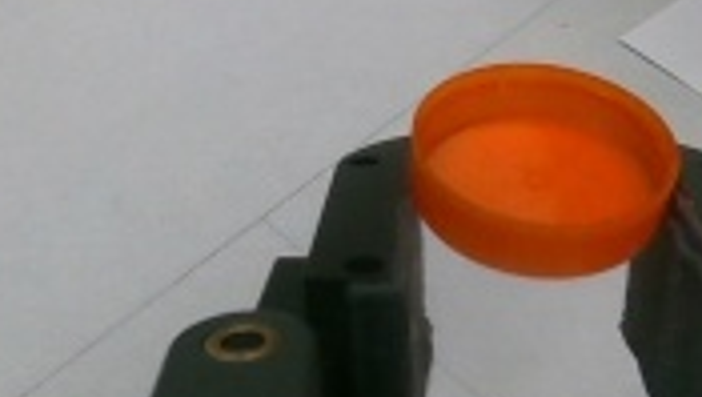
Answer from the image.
Is the gap between the camera and the point at (2,14) smaller than 40 centimeters? Write 1 for yes and 0 for no. 1
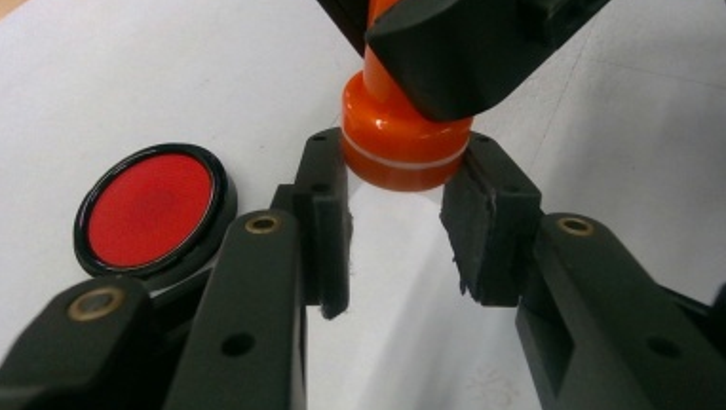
Is the gap between the camera and the point at (690,260) smaller than 6 centimeters? Write 1 for yes and 0 for no. 0
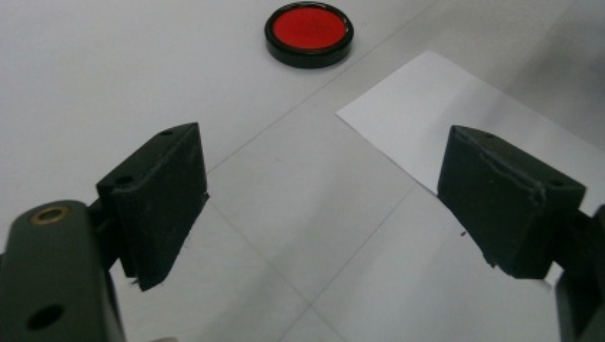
Is the gap between the camera and the point at (197,322) smaller than 20 centimeters? Write 1 for yes and 0 for no. 1
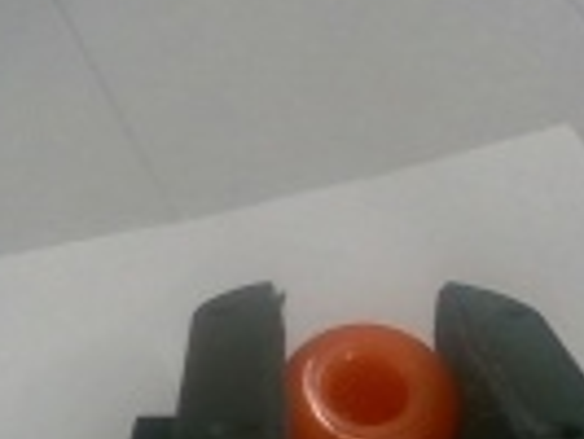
Is the gap between the camera and the point at (133,362) smaller than 30 centimeters? Write 1 for yes and 0 for no. 1
